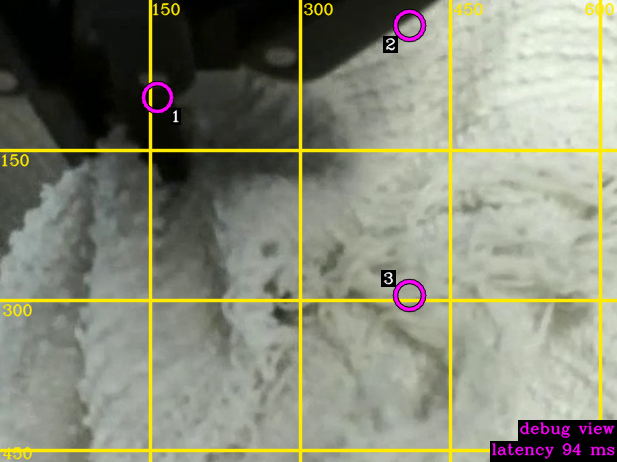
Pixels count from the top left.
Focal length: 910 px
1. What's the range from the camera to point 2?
16.0 cm
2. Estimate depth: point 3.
16.1 cm
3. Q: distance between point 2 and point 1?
5.1 cm
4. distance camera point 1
13.3 cm
